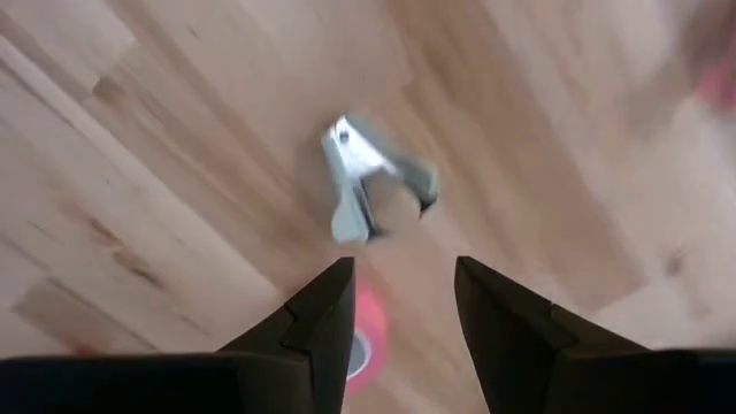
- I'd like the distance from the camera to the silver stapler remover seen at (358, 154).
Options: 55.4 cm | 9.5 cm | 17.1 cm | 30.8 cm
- 17.1 cm
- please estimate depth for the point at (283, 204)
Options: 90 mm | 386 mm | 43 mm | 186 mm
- 186 mm
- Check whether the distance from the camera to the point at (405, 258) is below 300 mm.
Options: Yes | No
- Yes
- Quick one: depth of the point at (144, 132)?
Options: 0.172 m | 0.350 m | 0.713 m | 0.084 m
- 0.172 m
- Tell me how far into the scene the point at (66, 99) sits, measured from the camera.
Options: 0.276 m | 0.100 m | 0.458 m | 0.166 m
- 0.166 m
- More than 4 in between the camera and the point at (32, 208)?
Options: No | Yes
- Yes
